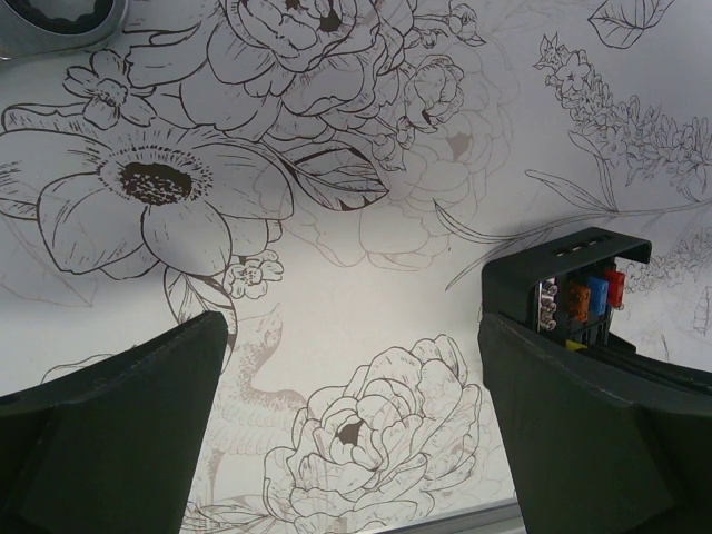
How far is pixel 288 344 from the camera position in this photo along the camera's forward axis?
19.6 cm

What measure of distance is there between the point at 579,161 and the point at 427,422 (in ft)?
0.549

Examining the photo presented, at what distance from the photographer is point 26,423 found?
0.060m

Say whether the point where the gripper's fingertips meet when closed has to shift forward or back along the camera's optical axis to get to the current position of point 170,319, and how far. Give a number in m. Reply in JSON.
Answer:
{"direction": "forward", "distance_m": 0.021}

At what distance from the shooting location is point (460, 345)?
241 millimetres

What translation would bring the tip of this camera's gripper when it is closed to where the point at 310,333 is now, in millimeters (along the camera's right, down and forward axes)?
(-15, 12, 49)

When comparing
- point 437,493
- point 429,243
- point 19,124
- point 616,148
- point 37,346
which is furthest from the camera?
point 437,493

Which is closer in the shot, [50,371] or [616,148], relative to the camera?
[50,371]

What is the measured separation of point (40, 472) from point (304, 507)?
196mm

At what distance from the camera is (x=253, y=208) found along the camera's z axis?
0.170 meters

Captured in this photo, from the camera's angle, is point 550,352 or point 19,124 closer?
point 550,352

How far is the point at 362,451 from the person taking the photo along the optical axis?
236 mm

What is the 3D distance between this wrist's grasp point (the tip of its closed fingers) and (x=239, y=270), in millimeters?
52

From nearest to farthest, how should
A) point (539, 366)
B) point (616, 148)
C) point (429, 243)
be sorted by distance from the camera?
point (539, 366), point (429, 243), point (616, 148)

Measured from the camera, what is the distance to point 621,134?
0.793 feet

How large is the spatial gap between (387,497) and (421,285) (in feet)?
0.443

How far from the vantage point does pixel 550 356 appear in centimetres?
10.1

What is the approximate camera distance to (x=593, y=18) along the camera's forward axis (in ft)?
0.685

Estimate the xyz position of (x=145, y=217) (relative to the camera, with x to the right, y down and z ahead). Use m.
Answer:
(-0.076, -0.018, 0.155)

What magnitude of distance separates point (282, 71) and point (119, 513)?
0.467 feet

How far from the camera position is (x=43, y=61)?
130mm

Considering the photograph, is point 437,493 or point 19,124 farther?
point 437,493

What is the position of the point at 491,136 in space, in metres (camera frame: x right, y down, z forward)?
(0.064, -0.063, 0.206)

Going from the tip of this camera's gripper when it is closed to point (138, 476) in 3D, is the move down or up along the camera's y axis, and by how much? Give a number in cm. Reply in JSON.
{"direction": "down", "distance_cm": 2.6}

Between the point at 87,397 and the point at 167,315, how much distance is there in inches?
3.83

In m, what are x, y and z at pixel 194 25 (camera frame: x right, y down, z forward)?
(-0.054, -0.081, 0.143)

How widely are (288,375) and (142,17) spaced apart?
149 millimetres
